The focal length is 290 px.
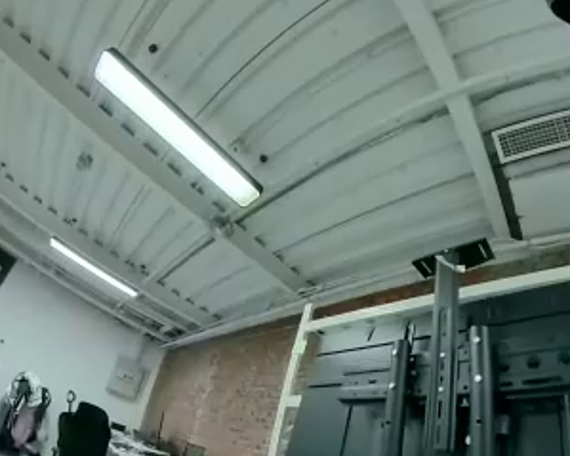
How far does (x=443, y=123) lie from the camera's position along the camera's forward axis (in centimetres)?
153.5

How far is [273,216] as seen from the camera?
2.570 metres

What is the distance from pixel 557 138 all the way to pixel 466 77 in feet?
1.830

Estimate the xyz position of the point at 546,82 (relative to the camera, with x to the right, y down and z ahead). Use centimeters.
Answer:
(120.9, -88.3, 111.9)

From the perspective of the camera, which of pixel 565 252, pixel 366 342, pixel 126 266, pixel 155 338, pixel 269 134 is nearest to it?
pixel 366 342

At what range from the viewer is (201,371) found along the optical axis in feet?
12.415

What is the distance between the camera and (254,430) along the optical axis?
2.220 metres

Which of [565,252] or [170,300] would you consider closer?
[565,252]

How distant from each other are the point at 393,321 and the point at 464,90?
1137 millimetres

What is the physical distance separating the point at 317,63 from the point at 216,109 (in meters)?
0.731

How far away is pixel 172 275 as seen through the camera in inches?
154.96

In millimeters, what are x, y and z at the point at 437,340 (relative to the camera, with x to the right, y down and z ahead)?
(359, 260, 589)

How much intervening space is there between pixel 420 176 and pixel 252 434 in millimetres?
2504

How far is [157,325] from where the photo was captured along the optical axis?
16.412 feet

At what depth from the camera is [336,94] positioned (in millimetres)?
1699

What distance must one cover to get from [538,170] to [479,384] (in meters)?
1.352

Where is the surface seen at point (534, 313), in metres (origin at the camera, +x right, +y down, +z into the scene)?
(0.618, 0.179, 0.523)

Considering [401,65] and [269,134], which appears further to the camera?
[269,134]

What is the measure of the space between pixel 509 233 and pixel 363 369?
5.083 ft

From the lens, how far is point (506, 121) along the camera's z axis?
4.410 feet

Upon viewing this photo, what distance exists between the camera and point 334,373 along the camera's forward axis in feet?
3.014

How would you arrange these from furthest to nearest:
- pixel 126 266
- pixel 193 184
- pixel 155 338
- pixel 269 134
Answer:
pixel 155 338 > pixel 126 266 > pixel 193 184 > pixel 269 134

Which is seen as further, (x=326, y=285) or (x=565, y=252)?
(x=326, y=285)
